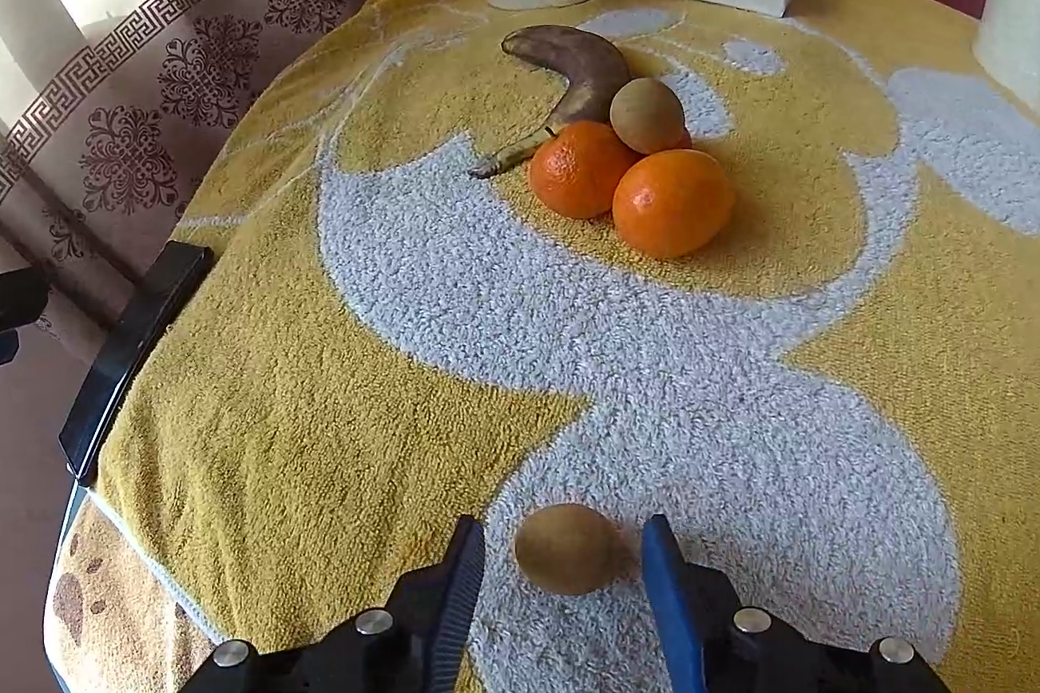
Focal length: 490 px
**Compared with 13 millimeters, is the lone kiwi wider?**
Yes.

**Quick one: in the image, is the lone kiwi right of the towel @ <804, 379> or left of it?**
Left.

**in the photo, does the lone kiwi have to go down or up to get to the towel @ <804, 379>?**
Up.

